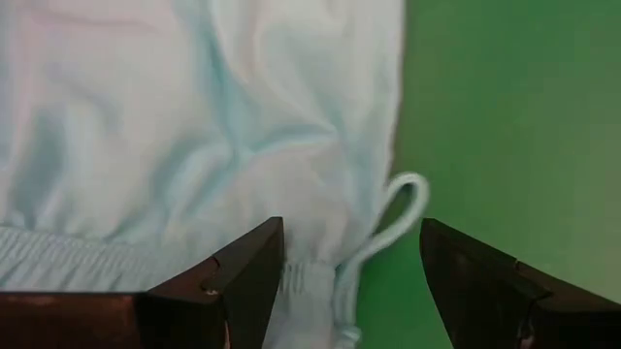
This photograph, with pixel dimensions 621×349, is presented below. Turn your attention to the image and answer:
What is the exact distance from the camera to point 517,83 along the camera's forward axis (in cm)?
15.7

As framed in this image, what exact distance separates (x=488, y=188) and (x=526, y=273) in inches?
3.71

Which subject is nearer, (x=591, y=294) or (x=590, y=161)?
(x=591, y=294)

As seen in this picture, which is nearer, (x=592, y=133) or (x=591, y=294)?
(x=591, y=294)

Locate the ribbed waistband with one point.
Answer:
(58, 257)

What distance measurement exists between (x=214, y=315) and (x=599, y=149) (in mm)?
184

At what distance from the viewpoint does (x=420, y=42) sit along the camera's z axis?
16.5cm

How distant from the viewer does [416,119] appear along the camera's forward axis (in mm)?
158

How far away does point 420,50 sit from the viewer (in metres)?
0.164

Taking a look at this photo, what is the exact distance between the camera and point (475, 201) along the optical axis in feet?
0.491

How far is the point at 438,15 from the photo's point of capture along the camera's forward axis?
167 millimetres

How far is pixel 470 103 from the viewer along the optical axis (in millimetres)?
158

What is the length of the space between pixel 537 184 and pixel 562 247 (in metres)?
0.030

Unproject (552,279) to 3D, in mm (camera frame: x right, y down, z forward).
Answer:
(49, 21, 64)

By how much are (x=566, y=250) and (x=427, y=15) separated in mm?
135

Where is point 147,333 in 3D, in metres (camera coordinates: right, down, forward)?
(-0.020, 0.019, 0.038)

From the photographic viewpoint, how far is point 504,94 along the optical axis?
0.157 meters
